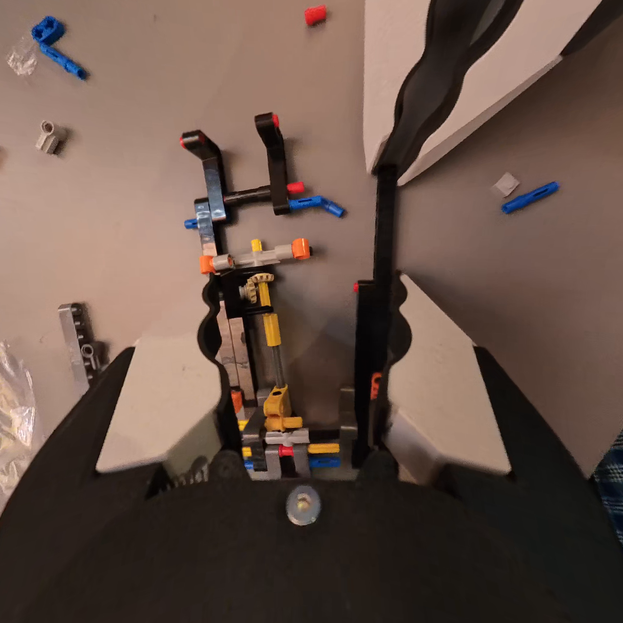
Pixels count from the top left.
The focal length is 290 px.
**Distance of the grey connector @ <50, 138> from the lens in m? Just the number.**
0.145

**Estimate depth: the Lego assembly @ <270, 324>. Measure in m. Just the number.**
0.149

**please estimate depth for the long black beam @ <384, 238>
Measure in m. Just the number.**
0.143

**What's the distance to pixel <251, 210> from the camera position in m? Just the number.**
0.151

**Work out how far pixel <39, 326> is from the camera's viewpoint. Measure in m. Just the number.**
0.168

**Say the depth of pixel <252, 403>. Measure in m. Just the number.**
0.160

